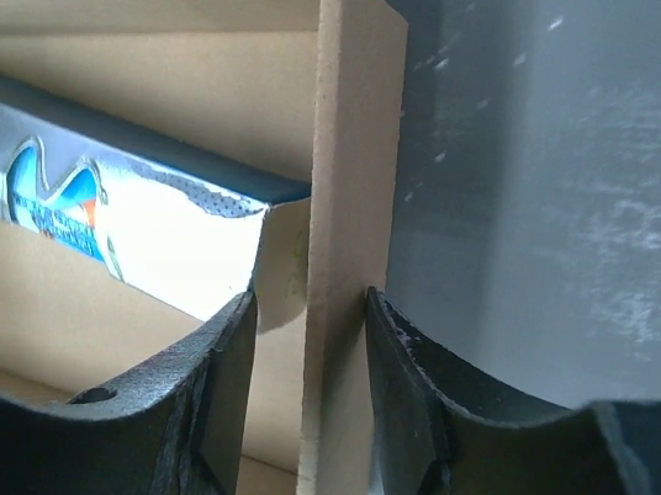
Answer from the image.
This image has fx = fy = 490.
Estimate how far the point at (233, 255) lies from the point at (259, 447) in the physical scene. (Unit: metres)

0.113m

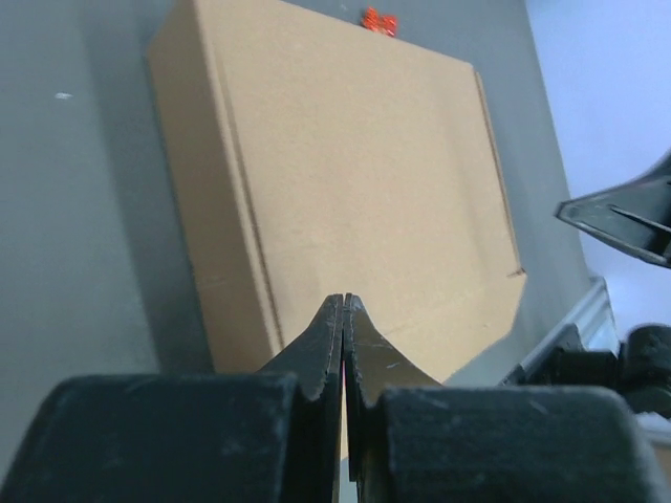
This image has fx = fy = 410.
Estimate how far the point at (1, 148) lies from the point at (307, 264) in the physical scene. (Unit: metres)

0.136m

